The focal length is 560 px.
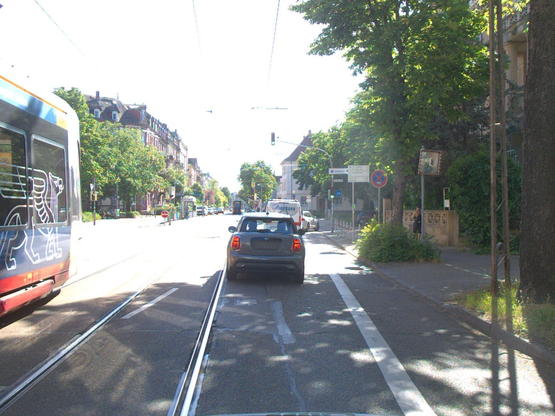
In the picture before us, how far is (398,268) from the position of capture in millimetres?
15858

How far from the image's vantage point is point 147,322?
747cm

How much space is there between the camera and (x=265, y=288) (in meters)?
10.9

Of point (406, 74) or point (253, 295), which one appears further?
point (406, 74)

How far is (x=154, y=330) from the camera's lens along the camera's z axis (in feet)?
23.2

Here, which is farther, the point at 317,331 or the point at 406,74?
the point at 406,74

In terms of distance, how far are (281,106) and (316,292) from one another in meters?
32.1

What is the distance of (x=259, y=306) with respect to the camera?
8822 millimetres

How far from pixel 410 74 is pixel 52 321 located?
38.6ft

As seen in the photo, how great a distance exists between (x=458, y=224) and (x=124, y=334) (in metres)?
18.2

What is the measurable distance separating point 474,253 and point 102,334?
15.1m

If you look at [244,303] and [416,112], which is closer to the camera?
[244,303]

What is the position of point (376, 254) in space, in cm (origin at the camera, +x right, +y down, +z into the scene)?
(307, 137, 1728)

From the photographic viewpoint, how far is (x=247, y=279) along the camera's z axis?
12118 millimetres

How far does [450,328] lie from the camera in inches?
303

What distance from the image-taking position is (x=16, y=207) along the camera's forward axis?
882 cm

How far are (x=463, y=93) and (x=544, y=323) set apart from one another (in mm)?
11524

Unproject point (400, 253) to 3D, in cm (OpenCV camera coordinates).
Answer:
(376, 132, 1708)

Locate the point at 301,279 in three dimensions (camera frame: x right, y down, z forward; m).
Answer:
(0.50, 1.44, 11.88)

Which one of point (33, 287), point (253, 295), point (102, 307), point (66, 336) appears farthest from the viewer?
point (253, 295)

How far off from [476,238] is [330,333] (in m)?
13.7

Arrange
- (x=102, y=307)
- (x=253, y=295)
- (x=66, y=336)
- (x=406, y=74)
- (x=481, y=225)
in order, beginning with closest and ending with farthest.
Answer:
(x=66, y=336)
(x=102, y=307)
(x=253, y=295)
(x=406, y=74)
(x=481, y=225)

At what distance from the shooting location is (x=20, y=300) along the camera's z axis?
24.0 ft
